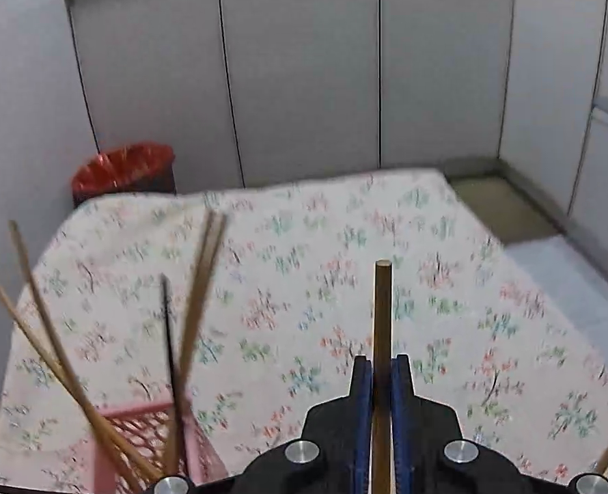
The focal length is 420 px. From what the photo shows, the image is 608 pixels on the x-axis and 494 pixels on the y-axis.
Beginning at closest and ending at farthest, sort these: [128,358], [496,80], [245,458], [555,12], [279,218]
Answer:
[245,458] → [128,358] → [279,218] → [555,12] → [496,80]

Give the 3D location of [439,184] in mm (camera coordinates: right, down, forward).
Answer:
(202, -96, 607)

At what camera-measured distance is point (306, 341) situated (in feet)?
1.302

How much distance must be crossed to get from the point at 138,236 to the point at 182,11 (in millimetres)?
640

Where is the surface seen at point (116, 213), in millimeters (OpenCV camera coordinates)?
(-283, -51, 586)

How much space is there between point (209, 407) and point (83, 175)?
778 millimetres

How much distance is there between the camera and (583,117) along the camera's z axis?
0.782 m

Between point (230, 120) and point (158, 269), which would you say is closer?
point (158, 269)

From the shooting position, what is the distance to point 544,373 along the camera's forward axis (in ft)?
1.048

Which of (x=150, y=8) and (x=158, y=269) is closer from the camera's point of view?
(x=158, y=269)

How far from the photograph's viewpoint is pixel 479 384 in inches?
12.85

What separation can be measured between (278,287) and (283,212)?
15.2cm

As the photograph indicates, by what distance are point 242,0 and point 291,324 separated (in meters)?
0.834

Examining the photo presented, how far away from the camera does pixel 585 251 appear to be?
2.985 ft

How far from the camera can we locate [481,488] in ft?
0.197

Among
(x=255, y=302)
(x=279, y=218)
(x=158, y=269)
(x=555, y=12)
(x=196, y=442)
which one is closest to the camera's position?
(x=196, y=442)

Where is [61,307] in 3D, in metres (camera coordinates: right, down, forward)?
(-0.303, 0.069, 0.455)

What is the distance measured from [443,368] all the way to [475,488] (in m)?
0.309

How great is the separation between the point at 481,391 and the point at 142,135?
1.023 meters

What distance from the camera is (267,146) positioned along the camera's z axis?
3.660ft

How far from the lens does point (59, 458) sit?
12.02 inches

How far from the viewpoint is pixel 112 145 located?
1.046 m

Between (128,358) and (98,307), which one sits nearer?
(128,358)
